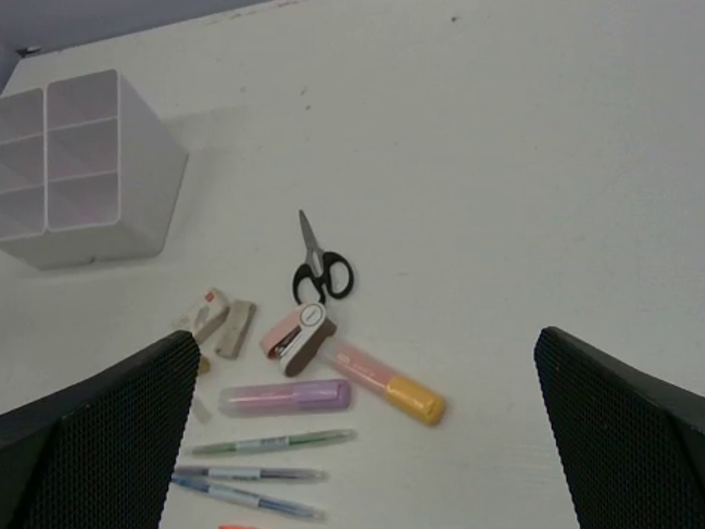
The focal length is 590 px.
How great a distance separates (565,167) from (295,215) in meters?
0.262

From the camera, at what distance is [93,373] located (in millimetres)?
594

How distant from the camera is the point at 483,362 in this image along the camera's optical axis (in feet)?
1.490

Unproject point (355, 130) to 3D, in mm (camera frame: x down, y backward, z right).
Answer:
(-142, -620, 3)

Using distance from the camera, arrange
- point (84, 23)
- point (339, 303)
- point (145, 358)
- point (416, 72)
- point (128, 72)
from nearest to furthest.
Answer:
point (145, 358) < point (339, 303) < point (416, 72) < point (128, 72) < point (84, 23)

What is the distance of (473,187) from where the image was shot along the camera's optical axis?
53.4 centimetres

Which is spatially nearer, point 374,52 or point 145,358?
point 145,358

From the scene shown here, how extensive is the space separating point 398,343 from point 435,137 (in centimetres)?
21.5

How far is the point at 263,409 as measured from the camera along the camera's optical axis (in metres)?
0.496

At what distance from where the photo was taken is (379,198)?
56.6 centimetres

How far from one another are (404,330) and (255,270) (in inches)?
6.76

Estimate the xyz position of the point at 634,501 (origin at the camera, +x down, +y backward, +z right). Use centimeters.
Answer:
(3.9, -9.4, 4.6)

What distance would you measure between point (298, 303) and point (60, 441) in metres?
0.450

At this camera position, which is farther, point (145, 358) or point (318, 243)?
point (318, 243)

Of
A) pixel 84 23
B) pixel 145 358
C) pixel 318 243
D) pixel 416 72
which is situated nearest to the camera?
pixel 145 358

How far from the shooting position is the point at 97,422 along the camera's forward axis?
0.097 m

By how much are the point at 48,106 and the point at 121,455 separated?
619mm

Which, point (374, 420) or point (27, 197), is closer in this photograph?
point (374, 420)

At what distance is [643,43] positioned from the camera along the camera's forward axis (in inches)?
21.21

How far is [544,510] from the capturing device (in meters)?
0.392

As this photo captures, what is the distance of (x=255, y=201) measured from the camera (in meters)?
0.623

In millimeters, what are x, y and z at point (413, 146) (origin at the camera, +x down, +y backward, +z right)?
(-117, -581, 61)

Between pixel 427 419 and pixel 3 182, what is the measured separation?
547mm
